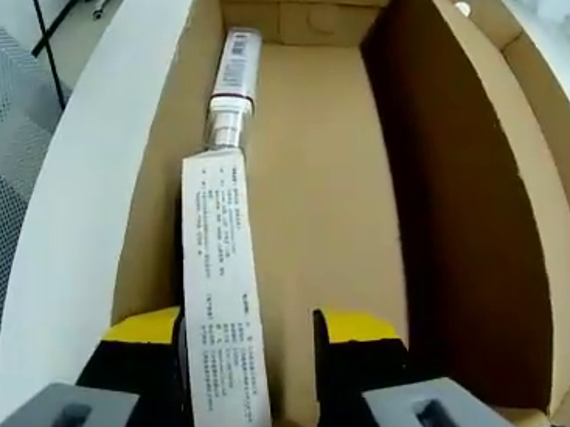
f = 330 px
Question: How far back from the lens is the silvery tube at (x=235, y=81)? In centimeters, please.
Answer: Approximately 20.3 centimeters

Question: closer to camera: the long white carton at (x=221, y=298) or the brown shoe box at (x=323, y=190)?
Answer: The long white carton

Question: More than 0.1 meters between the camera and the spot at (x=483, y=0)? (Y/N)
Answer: Y

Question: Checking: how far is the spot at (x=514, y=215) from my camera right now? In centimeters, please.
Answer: Approximately 11.7 centimeters

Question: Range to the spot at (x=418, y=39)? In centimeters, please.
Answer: Approximately 18.9 centimeters

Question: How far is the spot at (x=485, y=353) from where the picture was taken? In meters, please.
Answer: Approximately 0.120 meters

